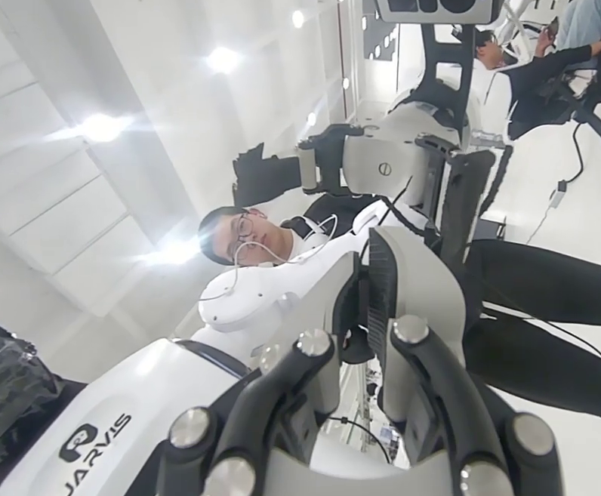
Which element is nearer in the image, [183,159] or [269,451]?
[269,451]

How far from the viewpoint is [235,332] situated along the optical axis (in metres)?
0.513

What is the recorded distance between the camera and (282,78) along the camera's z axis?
525.6 centimetres

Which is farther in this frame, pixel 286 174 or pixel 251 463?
pixel 286 174

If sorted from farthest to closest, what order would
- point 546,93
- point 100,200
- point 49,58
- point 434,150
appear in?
point 100,200 > point 49,58 > point 546,93 > point 434,150

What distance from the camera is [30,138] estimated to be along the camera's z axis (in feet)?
11.512

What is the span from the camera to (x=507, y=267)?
0.740 meters

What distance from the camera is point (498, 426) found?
0.065 meters

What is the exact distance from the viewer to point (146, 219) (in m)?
4.331

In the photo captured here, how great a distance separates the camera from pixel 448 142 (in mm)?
195

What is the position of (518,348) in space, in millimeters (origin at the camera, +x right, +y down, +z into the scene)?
(487, 225, 671)

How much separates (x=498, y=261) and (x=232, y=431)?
2.783 feet

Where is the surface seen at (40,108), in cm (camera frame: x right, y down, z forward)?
(-224.5, -124.5, 350.0)

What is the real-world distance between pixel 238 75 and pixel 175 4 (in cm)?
96.1

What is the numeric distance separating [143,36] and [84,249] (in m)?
2.269

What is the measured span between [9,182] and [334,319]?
4.251m

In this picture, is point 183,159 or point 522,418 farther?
point 183,159

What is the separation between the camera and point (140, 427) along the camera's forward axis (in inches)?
14.13

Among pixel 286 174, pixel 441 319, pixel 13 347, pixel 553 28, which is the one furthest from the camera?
pixel 553 28

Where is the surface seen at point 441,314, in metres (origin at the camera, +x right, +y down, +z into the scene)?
(0.041, 0.019, 0.091)

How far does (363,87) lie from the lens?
6288 mm

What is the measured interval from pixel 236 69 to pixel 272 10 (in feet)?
3.602

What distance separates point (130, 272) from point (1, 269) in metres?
1.055
